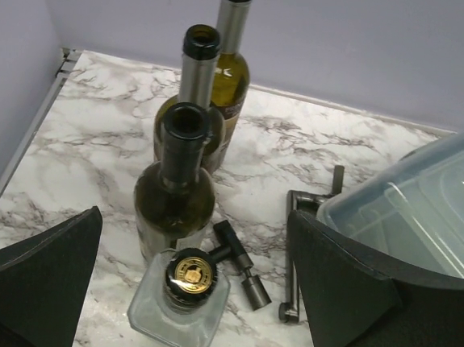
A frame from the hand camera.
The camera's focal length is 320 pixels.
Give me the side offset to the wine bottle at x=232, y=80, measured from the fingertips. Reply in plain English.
It's 0.033 m right.
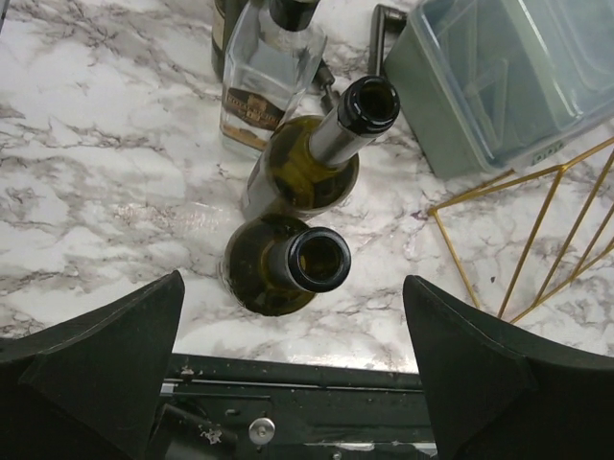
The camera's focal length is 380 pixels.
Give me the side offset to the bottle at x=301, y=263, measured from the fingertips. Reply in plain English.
It's 0.003 m right.
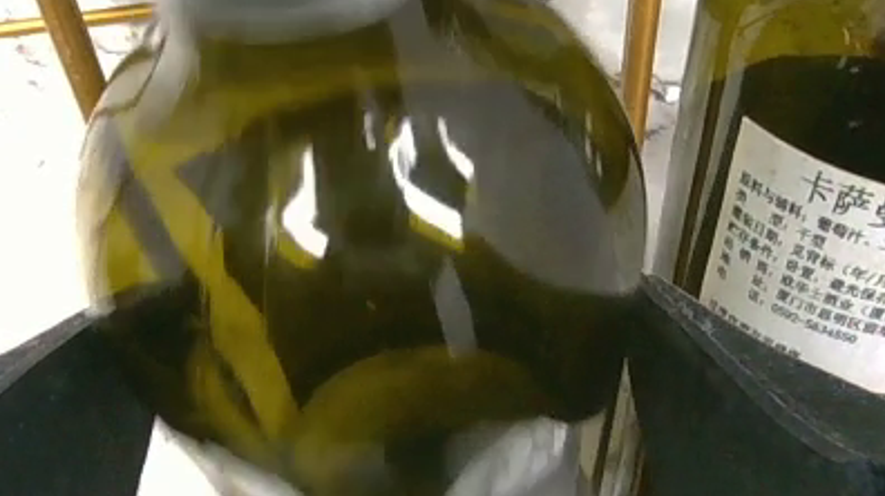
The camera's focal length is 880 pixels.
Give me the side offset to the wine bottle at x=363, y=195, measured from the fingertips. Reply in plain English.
It's 0.001 m left.
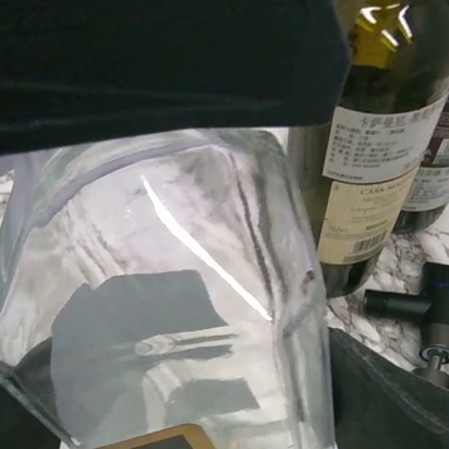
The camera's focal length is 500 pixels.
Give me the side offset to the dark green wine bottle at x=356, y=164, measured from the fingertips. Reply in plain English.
It's 0.076 m right.
